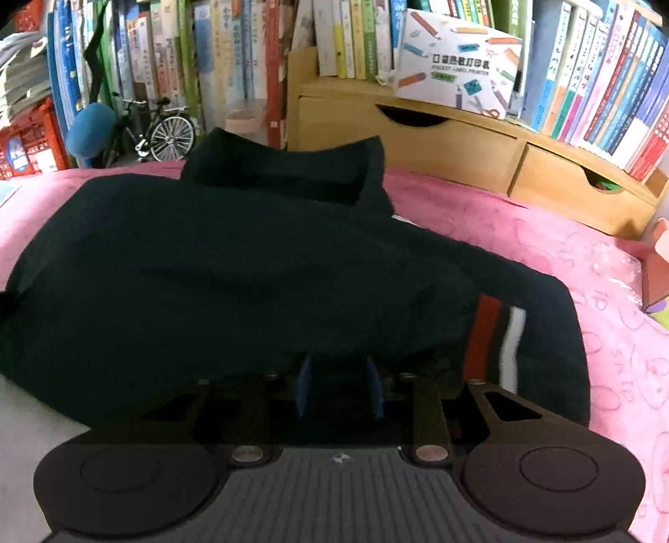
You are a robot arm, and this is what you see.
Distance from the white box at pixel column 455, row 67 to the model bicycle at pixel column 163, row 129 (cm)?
32.0 centimetres
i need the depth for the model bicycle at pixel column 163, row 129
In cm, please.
29.6 centimetres
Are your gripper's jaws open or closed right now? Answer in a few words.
Open, with a gap between them
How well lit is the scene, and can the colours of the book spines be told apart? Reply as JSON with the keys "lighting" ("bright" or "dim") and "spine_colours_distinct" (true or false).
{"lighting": "bright", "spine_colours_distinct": true}
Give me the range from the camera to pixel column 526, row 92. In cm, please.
24.9 centimetres
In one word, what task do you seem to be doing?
Folding
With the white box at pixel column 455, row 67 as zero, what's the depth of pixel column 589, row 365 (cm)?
-4.0 centimetres
